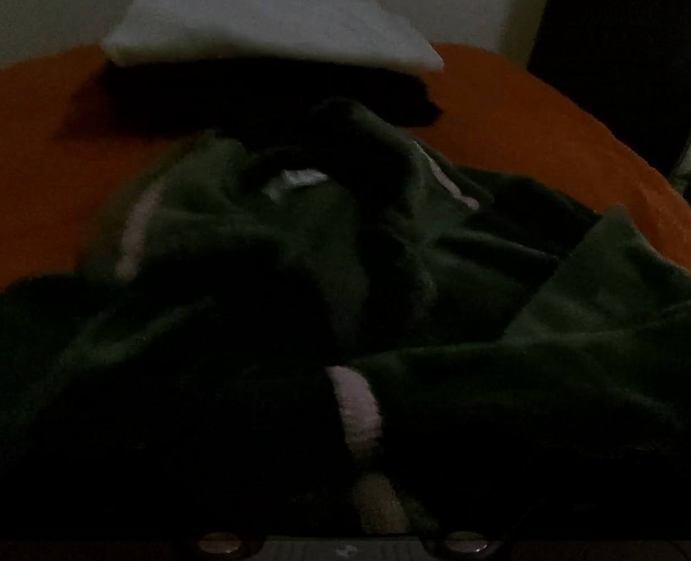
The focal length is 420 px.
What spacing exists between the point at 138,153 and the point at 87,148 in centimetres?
6.9

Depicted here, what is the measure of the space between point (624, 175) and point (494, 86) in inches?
11.17

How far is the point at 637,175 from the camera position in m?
0.536

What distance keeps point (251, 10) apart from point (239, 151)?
0.687ft

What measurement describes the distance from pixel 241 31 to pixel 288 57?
0.057m

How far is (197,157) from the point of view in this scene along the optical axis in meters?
0.299

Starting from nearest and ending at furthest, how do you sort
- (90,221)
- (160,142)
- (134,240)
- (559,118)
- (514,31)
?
1. (134,240)
2. (90,221)
3. (160,142)
4. (559,118)
5. (514,31)

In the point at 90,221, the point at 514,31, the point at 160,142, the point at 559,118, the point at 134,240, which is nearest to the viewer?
the point at 134,240

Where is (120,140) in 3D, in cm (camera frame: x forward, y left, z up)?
(37.8, 23.4, 15.3)

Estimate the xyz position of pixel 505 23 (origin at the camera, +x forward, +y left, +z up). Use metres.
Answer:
(1.075, -0.496, 0.826)

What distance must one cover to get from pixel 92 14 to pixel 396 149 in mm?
824

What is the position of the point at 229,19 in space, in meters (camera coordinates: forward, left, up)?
(0.359, 0.117, 0.272)

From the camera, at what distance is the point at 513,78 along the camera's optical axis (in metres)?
0.726

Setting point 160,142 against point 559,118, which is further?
point 559,118

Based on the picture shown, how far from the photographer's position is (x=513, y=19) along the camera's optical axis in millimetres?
1070

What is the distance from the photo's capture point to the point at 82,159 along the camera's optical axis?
35.2 cm

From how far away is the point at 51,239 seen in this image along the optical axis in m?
0.274

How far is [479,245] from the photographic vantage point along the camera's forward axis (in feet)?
0.914

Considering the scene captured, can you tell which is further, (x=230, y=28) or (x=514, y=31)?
(x=514, y=31)

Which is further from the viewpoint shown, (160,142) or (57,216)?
(160,142)

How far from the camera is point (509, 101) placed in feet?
2.048

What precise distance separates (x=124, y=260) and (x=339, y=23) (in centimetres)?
36.8

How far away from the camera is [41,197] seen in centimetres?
30.9
